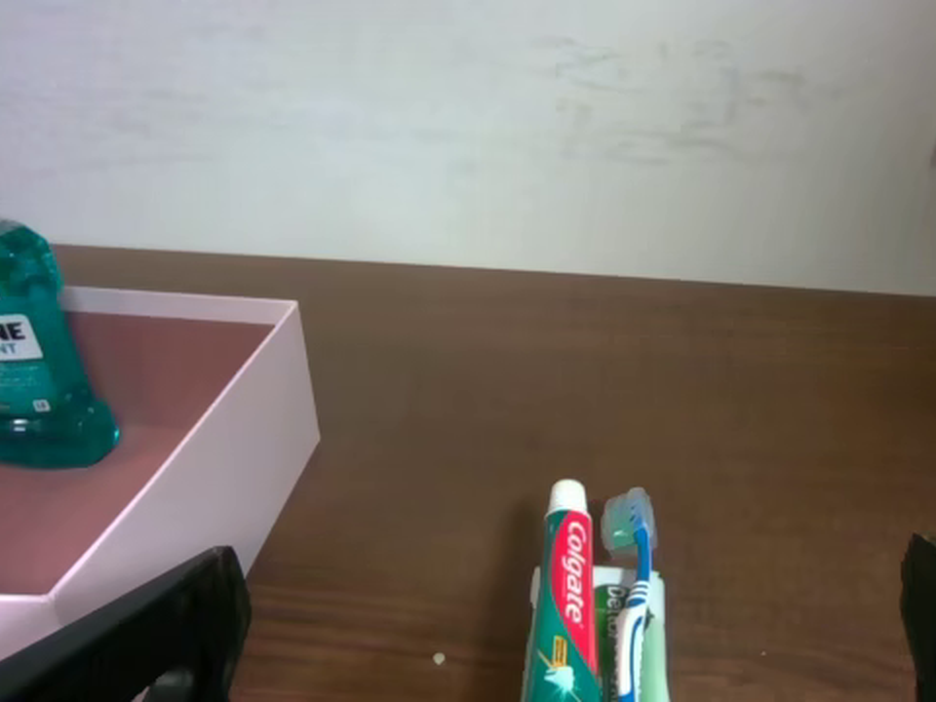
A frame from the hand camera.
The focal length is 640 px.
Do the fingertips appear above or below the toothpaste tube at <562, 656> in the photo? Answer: above
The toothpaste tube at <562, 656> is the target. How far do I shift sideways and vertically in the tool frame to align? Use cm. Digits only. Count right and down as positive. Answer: (0.4, 11.5)
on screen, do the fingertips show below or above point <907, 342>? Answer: below
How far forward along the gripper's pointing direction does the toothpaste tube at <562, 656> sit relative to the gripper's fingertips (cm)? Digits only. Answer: 8.2
